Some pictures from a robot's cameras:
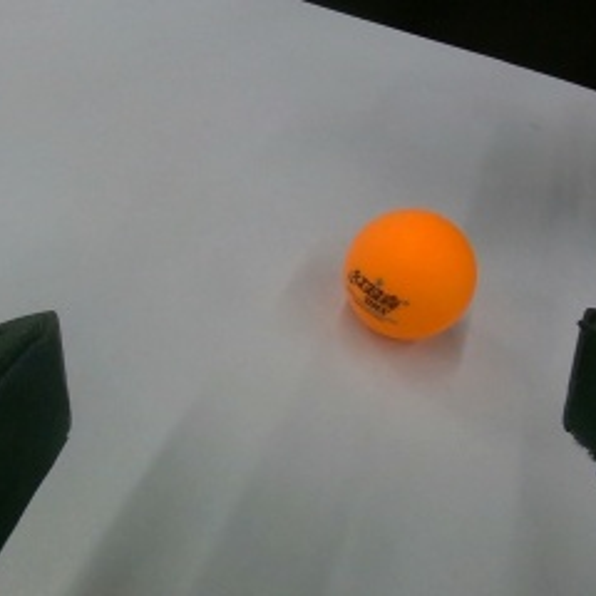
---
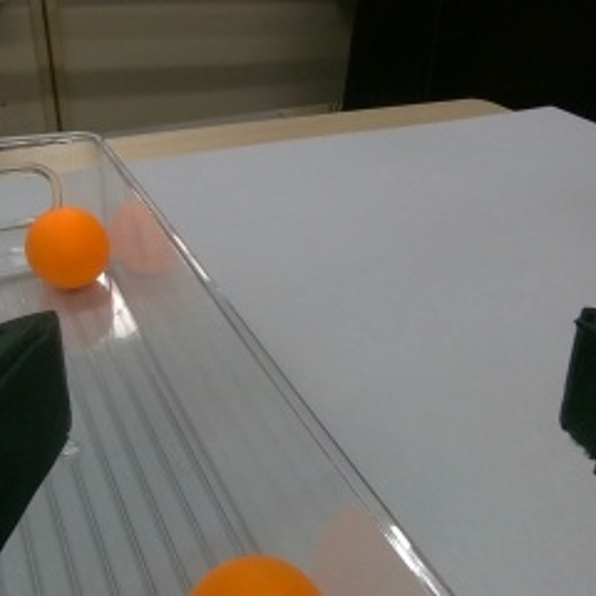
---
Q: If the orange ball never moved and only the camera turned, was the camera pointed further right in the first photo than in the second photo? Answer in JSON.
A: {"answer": "no"}
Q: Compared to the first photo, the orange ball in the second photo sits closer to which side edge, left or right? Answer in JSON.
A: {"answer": "left"}
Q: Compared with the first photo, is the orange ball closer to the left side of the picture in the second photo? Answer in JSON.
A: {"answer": "yes"}
